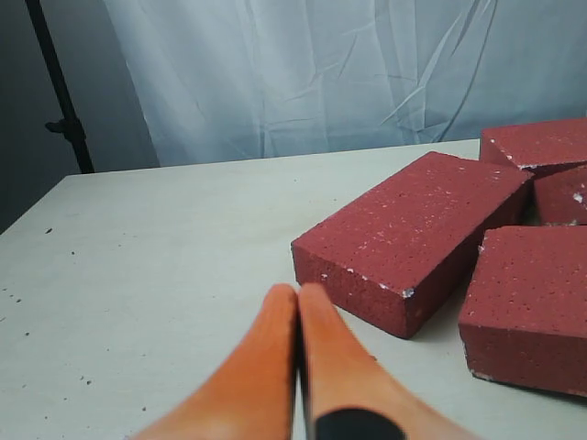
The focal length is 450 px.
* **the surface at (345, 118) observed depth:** 724 mm
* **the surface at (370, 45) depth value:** 670 mm
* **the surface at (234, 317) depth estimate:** 400 mm
